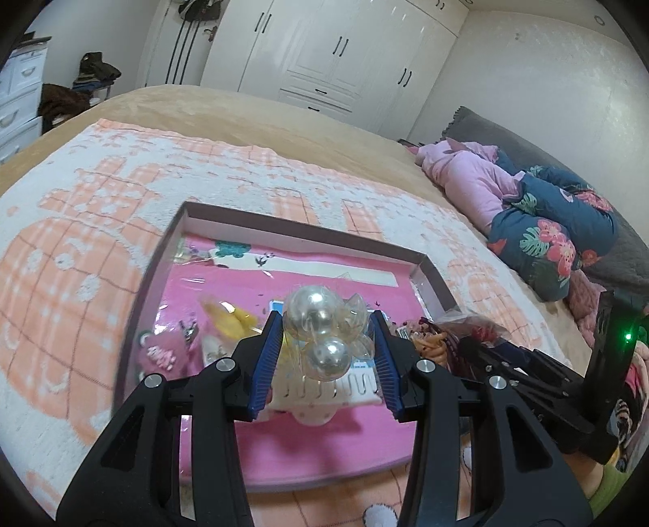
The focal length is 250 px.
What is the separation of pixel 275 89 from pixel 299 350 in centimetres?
258.5

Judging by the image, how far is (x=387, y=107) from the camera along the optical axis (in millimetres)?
2361

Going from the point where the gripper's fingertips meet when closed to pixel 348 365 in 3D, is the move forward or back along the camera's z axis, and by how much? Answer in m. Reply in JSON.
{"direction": "back", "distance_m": 0.031}

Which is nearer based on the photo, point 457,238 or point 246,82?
point 457,238

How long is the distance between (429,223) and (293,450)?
530 mm

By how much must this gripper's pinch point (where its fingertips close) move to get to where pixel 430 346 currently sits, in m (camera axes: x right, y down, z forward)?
(0.088, 0.038, 0.053)

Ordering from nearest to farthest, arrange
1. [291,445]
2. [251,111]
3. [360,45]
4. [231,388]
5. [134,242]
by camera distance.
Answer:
1. [231,388]
2. [291,445]
3. [134,242]
4. [251,111]
5. [360,45]

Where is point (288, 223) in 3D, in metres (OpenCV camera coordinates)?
(-0.037, -0.036, 0.254)

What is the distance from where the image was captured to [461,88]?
1867 mm

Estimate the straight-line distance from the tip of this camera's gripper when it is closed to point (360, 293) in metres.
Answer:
0.14

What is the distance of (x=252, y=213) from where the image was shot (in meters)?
0.24

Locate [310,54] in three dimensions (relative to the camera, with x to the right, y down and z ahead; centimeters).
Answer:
(-13.4, -196.9, 181.4)

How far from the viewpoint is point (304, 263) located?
26.9cm

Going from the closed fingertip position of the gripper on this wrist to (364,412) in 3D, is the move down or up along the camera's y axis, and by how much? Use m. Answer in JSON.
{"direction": "down", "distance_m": 0.085}

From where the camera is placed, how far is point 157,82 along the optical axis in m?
1.89

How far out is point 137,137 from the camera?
345mm

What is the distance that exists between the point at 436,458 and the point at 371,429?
144 millimetres

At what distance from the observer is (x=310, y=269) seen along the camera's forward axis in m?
0.27

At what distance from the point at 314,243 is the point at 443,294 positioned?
6.64 inches

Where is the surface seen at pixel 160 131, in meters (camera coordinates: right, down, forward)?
(-0.351, -0.273, 0.400)

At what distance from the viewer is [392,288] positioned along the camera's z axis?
0.30 meters

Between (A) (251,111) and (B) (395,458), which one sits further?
(A) (251,111)

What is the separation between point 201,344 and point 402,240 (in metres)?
0.34

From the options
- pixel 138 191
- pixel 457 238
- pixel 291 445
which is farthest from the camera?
pixel 457 238

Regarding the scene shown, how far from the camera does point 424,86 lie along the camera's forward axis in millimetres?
2216

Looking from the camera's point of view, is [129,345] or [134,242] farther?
[134,242]

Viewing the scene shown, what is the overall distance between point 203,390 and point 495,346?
23.5 centimetres
